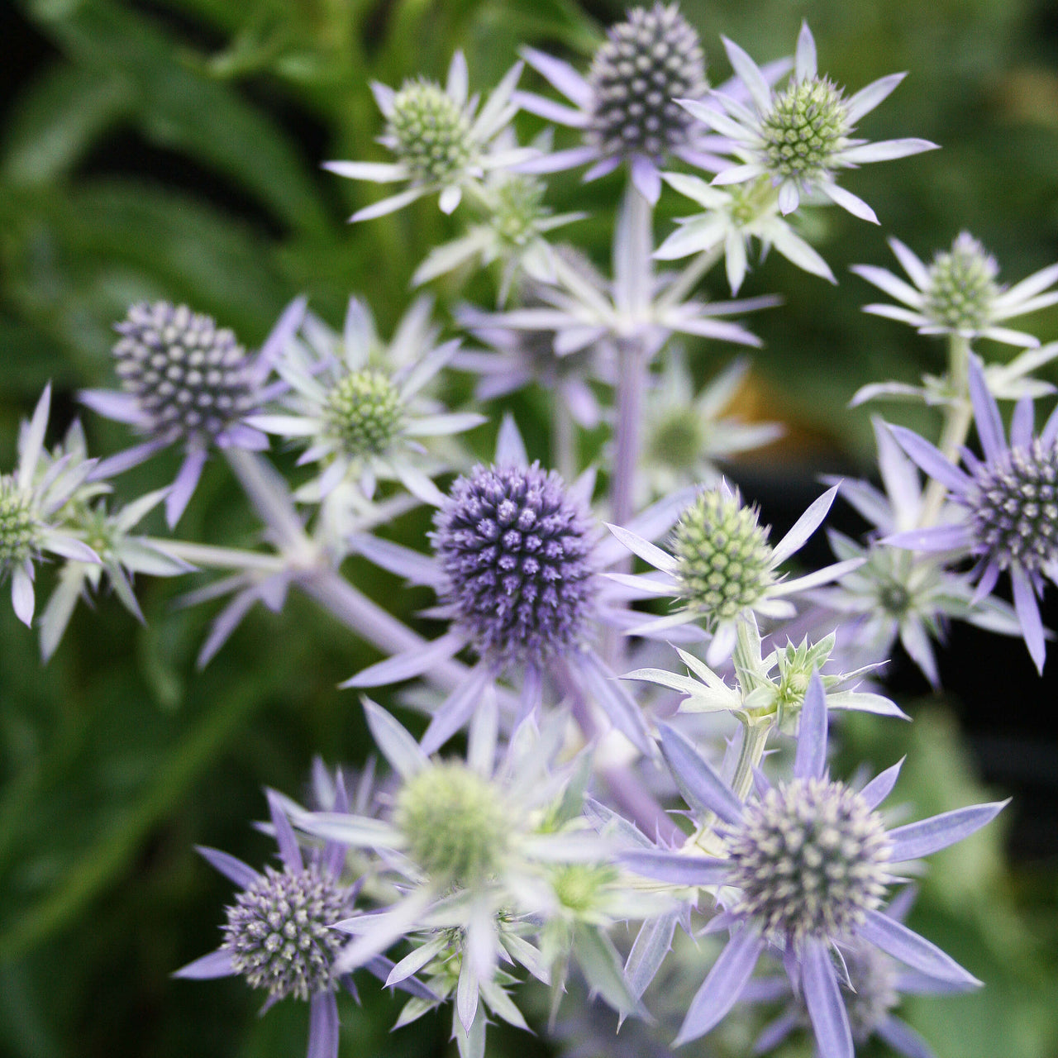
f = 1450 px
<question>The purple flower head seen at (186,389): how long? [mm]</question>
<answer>around 24 mm</answer>
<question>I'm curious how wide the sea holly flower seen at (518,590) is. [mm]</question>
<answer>around 24 mm</answer>
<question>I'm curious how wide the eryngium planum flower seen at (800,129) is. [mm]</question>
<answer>around 21 mm</answer>
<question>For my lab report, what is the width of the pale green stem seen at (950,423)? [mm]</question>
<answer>around 2 mm</answer>
